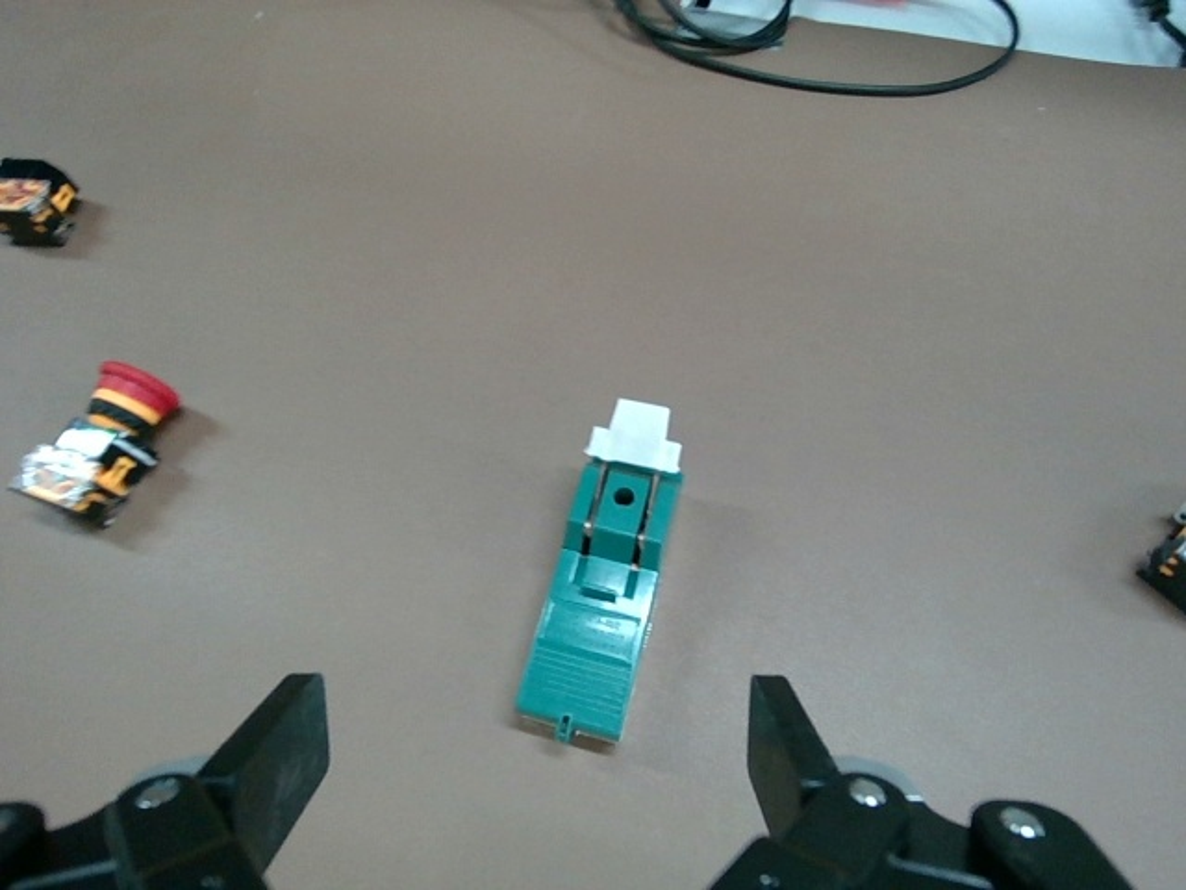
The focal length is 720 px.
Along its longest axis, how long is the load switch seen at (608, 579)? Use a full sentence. The span of the load switch seen at (608, 579) along its longest direction is 5.5 inches.
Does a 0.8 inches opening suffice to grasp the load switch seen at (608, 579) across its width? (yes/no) No
